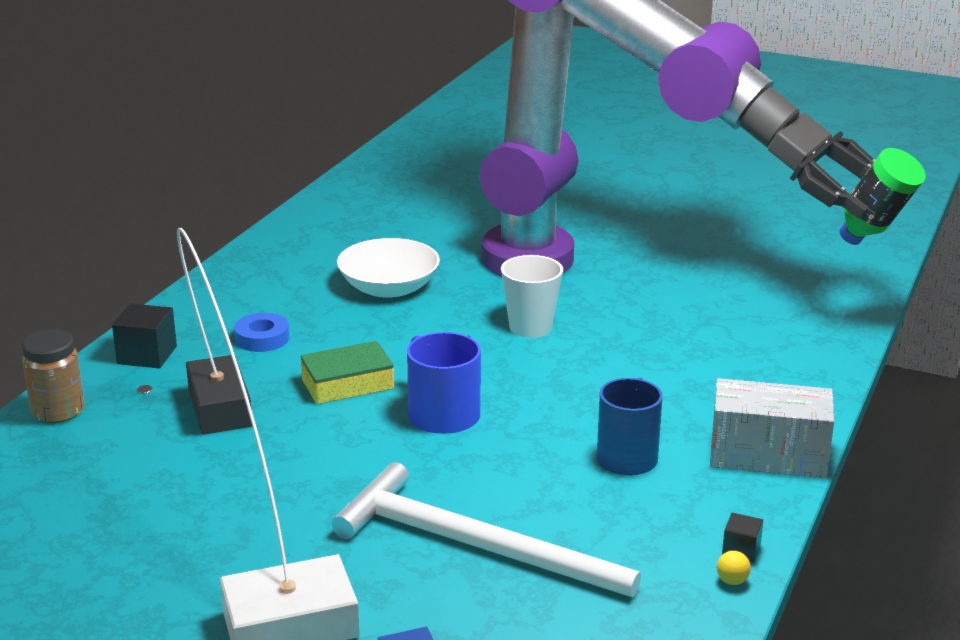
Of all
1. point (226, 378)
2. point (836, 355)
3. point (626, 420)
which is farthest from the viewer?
point (836, 355)

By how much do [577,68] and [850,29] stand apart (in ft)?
1.790

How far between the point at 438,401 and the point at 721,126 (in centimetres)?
106.0

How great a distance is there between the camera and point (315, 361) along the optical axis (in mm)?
1758

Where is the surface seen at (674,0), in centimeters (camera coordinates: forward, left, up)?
(511.1, -66.4, 109.0)

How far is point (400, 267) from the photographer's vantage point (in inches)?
80.09

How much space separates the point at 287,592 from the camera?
1.368m

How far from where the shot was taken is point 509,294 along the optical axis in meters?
1.860

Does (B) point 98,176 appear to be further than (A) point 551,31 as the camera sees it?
Yes

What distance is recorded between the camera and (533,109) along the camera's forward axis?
6.311 ft

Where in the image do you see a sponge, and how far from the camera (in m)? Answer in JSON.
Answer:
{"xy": [347, 372], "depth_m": 1.736}

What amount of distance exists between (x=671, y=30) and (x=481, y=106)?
819 mm

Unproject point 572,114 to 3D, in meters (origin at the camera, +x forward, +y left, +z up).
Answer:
(2.576, -0.159, 0.353)

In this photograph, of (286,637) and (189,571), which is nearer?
(286,637)

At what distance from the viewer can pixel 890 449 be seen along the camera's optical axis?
287.7 centimetres

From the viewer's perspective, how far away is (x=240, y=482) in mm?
1600

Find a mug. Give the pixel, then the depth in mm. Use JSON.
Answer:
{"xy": [629, 426], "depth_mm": 1584}

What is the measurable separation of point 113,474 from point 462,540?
1.306ft

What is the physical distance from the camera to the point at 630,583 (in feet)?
4.654
